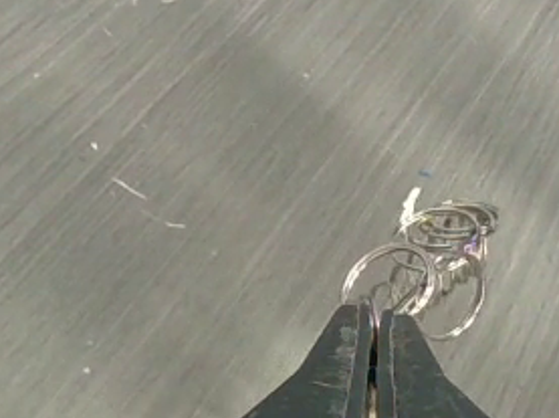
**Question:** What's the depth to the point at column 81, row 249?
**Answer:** 35.8 centimeters

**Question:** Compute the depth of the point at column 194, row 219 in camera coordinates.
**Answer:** 38.3 centimeters

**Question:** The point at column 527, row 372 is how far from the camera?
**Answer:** 42.2 centimeters

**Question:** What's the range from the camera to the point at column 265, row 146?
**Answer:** 41.4 centimeters

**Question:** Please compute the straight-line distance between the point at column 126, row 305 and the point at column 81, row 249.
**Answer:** 3.1 centimeters

